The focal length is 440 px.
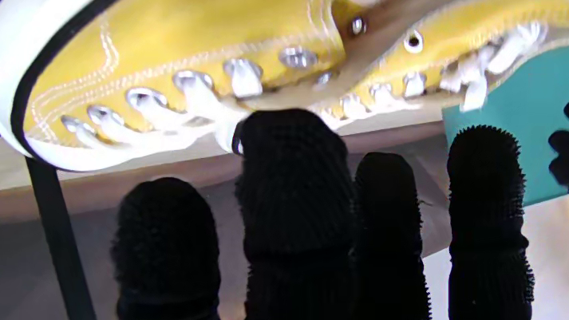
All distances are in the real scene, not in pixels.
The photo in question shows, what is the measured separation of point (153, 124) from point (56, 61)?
35mm

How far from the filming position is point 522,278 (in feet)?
0.306

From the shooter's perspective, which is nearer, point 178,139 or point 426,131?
point 178,139

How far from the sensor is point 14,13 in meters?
0.144

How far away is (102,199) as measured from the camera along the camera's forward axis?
1.552ft

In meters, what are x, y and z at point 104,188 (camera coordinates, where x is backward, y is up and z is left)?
(-0.473, -0.031, 0.176)

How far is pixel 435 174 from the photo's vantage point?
70.5cm

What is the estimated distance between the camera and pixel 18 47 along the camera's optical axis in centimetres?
14.8

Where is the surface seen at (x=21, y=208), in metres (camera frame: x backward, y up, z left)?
(-0.440, -0.047, 0.235)

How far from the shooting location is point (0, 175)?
386mm

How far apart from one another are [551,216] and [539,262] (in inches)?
4.02

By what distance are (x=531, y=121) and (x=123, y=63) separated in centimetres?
35.7

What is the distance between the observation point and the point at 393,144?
2.228 ft

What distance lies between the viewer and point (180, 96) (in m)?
0.154

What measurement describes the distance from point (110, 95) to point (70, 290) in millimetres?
161

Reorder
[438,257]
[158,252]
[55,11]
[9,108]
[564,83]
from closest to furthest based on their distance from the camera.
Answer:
[158,252] < [55,11] < [9,108] < [564,83] < [438,257]

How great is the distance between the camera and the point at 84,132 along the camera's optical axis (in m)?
0.176

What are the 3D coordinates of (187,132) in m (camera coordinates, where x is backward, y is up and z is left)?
(-0.181, 0.010, 0.036)

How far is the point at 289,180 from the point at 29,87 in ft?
0.397

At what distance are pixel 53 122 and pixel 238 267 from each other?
38.2 centimetres

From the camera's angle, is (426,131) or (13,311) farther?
(426,131)

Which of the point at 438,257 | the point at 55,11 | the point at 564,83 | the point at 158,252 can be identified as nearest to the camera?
the point at 158,252
